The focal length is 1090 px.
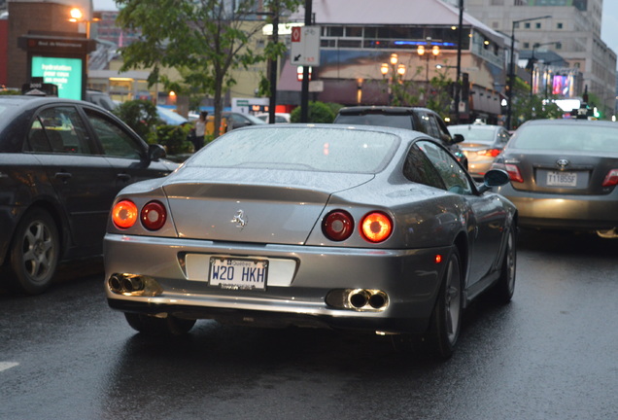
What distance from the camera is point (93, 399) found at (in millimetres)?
5258

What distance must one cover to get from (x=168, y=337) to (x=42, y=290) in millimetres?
2152

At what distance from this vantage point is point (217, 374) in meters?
5.84

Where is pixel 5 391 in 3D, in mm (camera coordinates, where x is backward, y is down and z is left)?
(-5375, 893, 1496)

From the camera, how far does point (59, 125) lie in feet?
29.8

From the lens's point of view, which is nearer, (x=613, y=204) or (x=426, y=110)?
(x=613, y=204)

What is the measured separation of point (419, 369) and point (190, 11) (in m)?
19.0

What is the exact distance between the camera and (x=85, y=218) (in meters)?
9.14

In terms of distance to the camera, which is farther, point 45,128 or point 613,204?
point 613,204

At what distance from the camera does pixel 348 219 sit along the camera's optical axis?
5.75 metres

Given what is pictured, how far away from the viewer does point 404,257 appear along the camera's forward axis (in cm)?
579

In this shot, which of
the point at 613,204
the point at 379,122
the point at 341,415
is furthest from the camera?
the point at 379,122

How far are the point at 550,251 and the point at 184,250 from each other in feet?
25.7

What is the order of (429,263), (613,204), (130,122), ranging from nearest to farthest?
(429,263) → (613,204) → (130,122)

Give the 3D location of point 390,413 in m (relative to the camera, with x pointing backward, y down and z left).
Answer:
(-5.15, 0.96, -0.38)

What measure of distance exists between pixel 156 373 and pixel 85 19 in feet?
114

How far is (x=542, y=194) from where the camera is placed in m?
12.5

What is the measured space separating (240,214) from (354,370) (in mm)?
1098

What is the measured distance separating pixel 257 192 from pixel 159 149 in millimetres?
4310

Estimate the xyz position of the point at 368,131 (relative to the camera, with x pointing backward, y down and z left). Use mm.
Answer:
(-7027, -504, -385)

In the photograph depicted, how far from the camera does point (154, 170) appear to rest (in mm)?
10312

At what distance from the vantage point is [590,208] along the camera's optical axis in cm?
1221

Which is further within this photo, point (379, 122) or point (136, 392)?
point (379, 122)
